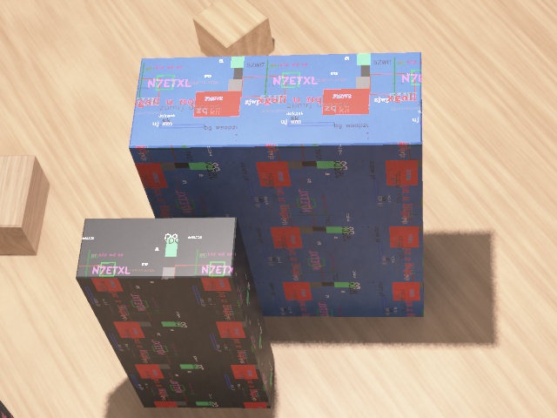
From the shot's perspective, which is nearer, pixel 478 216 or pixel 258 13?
pixel 478 216

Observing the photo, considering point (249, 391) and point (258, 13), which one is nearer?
point (249, 391)

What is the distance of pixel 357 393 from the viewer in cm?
77.8

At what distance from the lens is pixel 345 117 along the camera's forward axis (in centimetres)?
64.1

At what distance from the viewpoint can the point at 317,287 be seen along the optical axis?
77.2cm

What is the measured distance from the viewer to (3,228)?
82.7cm

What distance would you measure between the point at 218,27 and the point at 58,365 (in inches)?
10.72

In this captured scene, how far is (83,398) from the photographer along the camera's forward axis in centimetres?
79.6

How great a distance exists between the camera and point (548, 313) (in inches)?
31.19

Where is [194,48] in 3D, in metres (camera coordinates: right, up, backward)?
(-0.065, 0.124, -0.939)

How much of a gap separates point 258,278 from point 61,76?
10.81 inches

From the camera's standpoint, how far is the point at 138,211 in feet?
2.85

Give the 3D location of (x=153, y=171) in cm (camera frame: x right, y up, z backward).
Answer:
(-6.8, 2.0, -66.5)

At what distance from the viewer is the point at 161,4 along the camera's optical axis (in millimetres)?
966

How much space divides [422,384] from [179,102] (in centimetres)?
25.3

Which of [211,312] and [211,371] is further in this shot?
[211,371]

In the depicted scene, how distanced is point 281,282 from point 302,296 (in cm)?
2.2
